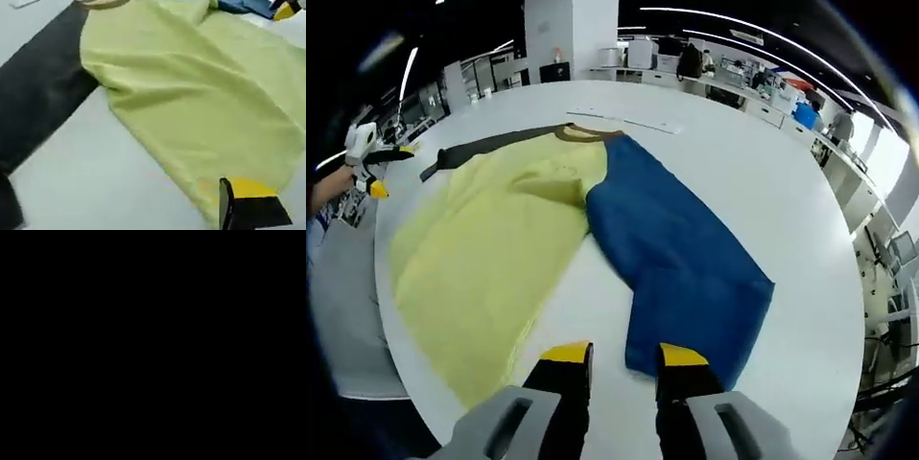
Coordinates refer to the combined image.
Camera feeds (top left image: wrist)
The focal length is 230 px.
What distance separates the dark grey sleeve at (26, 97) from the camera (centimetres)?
roughly 23.2 cm

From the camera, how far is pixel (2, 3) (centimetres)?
roughly 37.4 cm

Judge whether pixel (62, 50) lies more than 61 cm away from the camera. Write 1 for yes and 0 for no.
0

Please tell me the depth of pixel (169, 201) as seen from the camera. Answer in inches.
roughly 7.5 in

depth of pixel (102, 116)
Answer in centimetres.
roughly 23.4 cm

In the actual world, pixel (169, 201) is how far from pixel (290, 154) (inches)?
roughly 6.1 in

